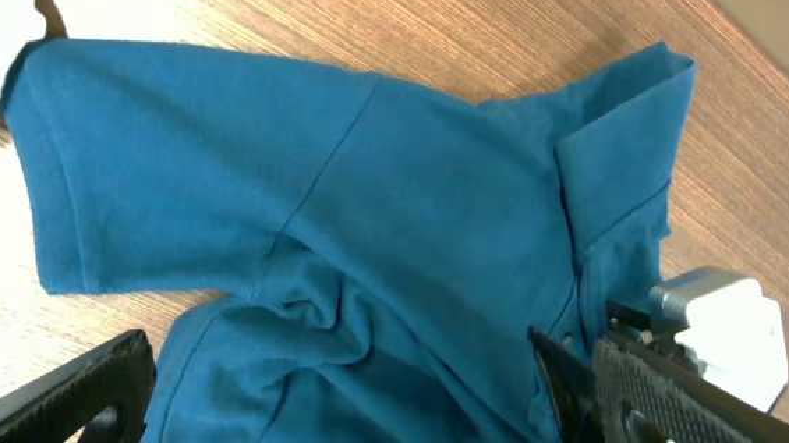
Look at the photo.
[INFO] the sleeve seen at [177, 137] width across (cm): 15.5
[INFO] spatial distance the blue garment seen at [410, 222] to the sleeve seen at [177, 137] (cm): 14.3
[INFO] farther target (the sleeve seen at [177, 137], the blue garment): blue garment
